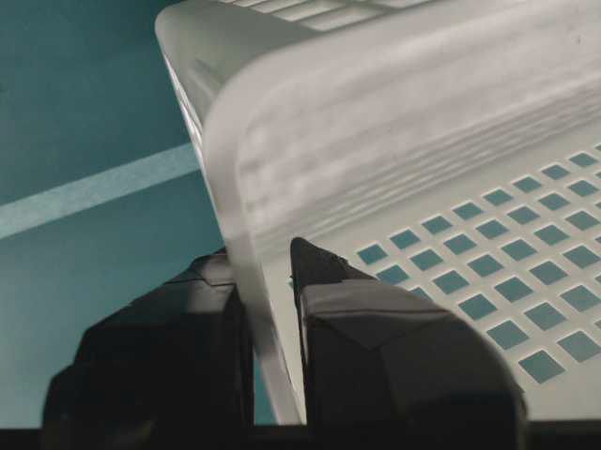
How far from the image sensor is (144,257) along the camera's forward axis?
0.244 m

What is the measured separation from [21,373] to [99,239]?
68 millimetres

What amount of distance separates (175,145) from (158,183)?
1.6cm

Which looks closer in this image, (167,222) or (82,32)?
(82,32)

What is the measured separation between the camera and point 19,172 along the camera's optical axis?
0.210 meters

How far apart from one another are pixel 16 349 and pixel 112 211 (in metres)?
0.071

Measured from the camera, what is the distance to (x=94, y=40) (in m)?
0.201

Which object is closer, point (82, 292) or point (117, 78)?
point (117, 78)

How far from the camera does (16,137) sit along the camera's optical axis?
0.205 meters

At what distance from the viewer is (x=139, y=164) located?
0.226 metres

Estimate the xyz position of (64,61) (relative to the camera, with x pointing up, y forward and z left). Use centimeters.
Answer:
(5.4, 20.0, 7.6)

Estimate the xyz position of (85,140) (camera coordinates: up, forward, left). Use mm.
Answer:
(29, 214, 73)

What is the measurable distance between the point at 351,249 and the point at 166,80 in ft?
0.313

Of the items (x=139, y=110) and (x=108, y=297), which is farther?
(x=108, y=297)

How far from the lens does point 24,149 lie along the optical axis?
0.208 meters

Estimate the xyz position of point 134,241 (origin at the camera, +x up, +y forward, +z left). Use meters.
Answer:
(-0.008, 0.239, 0.062)

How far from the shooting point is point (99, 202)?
226 mm

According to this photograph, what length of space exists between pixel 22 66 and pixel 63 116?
0.021 metres

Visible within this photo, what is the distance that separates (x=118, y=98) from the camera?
212 millimetres

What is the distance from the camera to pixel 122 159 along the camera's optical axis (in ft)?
0.730

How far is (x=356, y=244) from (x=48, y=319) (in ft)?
0.418
